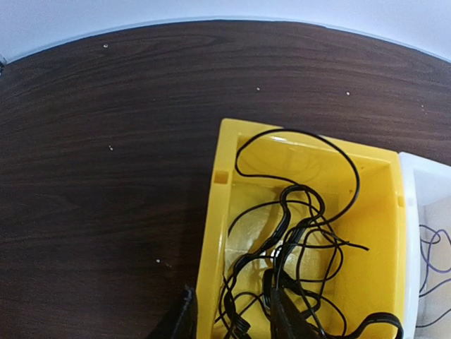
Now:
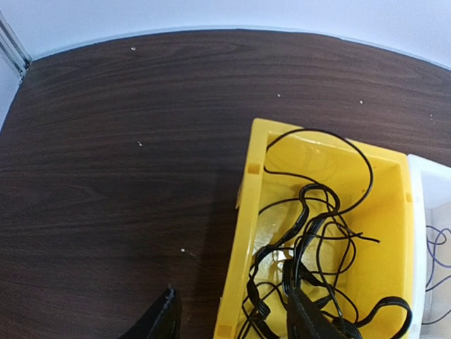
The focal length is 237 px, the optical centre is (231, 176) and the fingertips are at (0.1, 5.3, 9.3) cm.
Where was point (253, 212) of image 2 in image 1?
[221, 227]
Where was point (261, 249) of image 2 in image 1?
[240, 258]
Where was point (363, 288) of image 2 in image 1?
[351, 297]
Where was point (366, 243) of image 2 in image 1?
[354, 249]
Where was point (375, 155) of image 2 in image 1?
[363, 155]
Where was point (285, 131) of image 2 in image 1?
[258, 132]
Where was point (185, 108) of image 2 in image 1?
[158, 107]
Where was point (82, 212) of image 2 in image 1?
[56, 223]
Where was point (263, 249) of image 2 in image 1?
[242, 258]
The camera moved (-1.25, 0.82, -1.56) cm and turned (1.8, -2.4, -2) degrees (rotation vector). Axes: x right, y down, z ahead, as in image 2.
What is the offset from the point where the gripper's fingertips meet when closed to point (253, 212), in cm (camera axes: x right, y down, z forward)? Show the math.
In image 1: (221, 227)
Lens distortion: small
Corrected for the turn = (221, 227) rotated by (-1.8, 2.4, 2) degrees = (229, 235)
Shift in x = 229 - 253 = -24 px
Pixels from centre = 229 - 231 = -2 px
Depth = (focal length * move right - pixels from centre * move ahead) / shift = (237 * (-1.25) - (-2) * (-1.56)) / (-24) = (-296.25 - 3.12) / (-24) = -299.37 / (-24) = 12.5 cm
Right of the camera = (x - centre x) * depth / focal length = (253 - 231) * 12.5 / 237 = 1.2 cm
Down from the camera = (y - centre y) * depth / focal length = (212 - 176) * 12.5 / 237 = 1.9 cm
Offset = (right, down, depth) - fingertips = (1.2, 1.9, 12.5) - (0.1, 5.3, 9.3) = (1.1, -3.4, 3.2) cm
Would the fingertips close on that exact spot? no
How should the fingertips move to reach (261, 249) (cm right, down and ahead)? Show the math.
In image 1: (240, 258)
Lens distortion: small
Corrected for the turn = (240, 258) rotated by (-1.8, 2.4, 2) degrees = (247, 267)
Shift in y = 267 - 249 = 18 px
Pixels from centre = 267 - 176 = 91 px
Depth = (focal length * move down - pixels from centre * move ahead) / shift = (237 * 0.82 - 91 * (-1.56)) / 18 = (194.34 - (-141.96)) / 18 = 336.3 / 18 = 18.7 cm
Right of the camera ≈ 2.5 cm
Down from the camera ≈ 6.0 cm
Offset = (right, down, depth) - fingertips = (2.5, 6.0, 18.7) - (0.1, 5.3, 9.3) = (2.4, 0.7, 9.4) cm
Would the fingertips close on that exact spot? no
